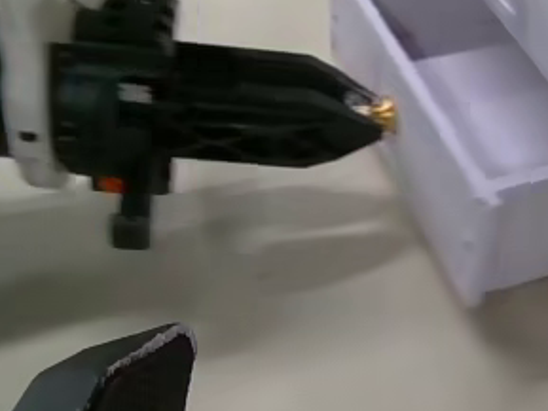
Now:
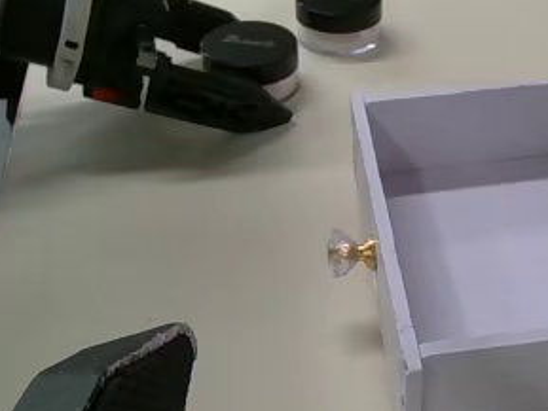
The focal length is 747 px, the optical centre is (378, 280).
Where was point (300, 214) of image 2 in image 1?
hidden
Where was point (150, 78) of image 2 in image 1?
moved
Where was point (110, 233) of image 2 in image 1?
out of view
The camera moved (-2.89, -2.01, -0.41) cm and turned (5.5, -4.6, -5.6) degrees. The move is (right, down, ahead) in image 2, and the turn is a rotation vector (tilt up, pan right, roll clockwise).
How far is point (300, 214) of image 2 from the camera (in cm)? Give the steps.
Match in image 1: hidden, so can't triangulate
Estimated depth ≈ 33.7 cm
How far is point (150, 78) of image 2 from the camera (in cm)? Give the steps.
Match in image 1: it moved, so can't triangulate
Estimated depth ≈ 34.9 cm
